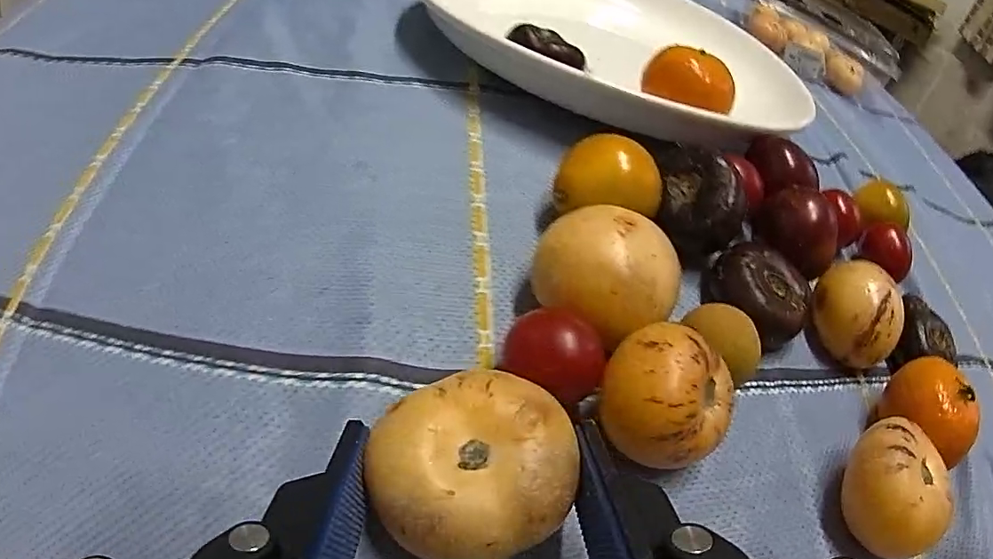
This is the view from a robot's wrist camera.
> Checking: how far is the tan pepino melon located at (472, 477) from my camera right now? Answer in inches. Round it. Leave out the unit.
4
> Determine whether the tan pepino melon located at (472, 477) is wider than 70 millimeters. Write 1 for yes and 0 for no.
0
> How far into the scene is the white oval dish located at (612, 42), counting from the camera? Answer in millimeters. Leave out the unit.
340
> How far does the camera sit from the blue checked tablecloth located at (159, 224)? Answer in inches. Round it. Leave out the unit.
7
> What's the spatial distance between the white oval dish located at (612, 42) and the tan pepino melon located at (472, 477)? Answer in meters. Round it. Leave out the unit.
0.33
